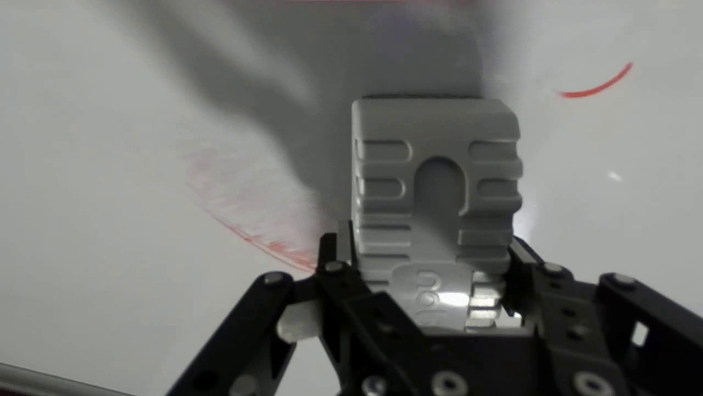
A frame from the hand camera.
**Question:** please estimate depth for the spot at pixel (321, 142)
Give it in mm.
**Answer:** 188 millimetres

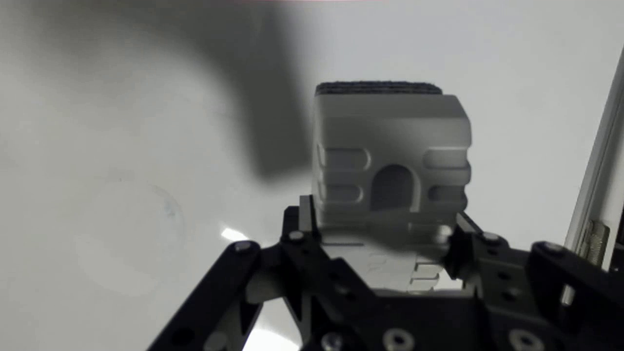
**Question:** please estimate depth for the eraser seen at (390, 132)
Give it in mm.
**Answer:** 123 millimetres

